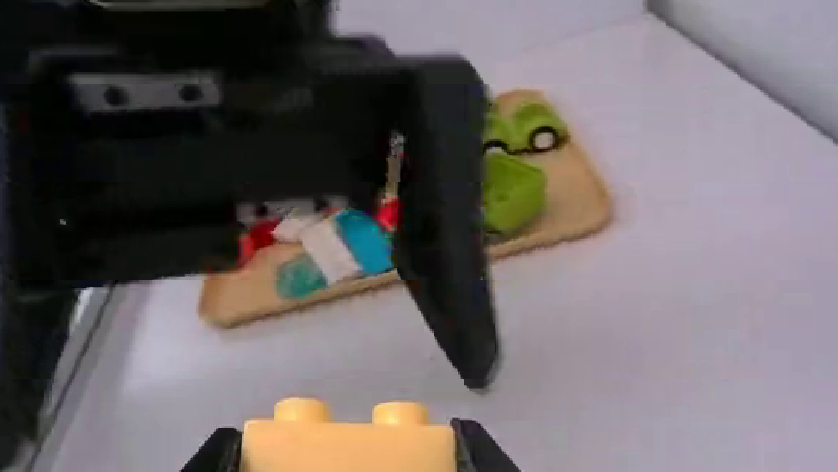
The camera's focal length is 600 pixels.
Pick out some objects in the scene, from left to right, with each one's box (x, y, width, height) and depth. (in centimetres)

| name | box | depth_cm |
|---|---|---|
| wooden tray | [199, 139, 412, 189] | 52.0 |
| teal toy | [276, 253, 52, 47] | 52.9 |
| green toy car | [484, 90, 84, 63] | 60.5 |

